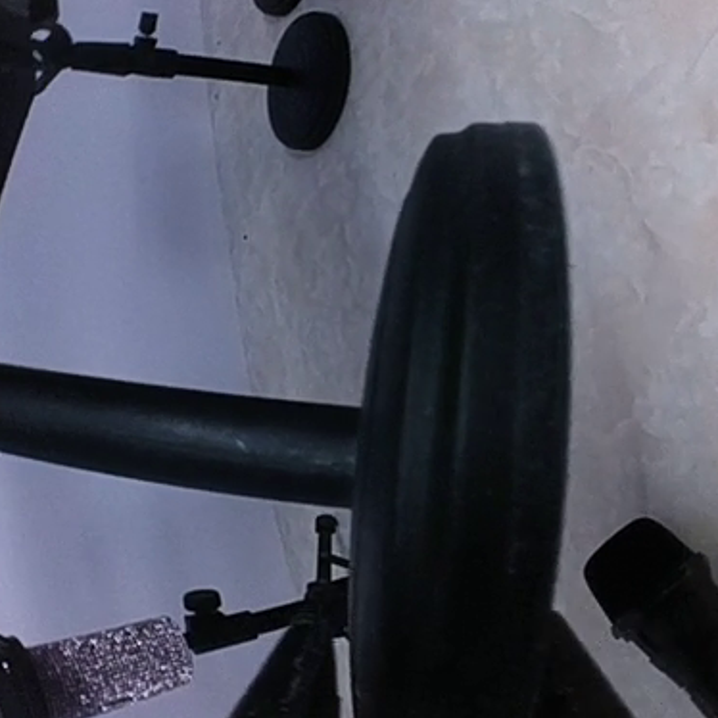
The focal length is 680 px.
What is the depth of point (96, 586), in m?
0.493
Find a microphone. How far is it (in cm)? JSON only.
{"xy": [653, 586], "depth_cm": 24.0}
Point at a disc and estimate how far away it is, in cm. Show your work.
Position in the image: (465, 413)
Edges: (360, 440), (565, 449)
Size in pixels = √((565 - 360)² + (449 - 440)²) = 205 px
Physical size ≈ 2.0 cm
Distance = focal length × physical size / size in pixels = 680 × 2.0 / 205 = 6.6 cm
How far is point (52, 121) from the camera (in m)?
0.596
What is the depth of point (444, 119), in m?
0.393
